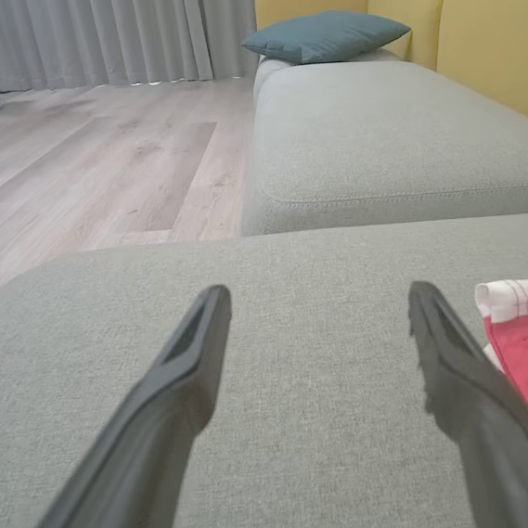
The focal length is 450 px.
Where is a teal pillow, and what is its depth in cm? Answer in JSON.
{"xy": [330, 35], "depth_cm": 158.3}
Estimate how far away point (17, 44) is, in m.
3.311
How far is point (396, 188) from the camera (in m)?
0.624
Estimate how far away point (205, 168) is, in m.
1.726
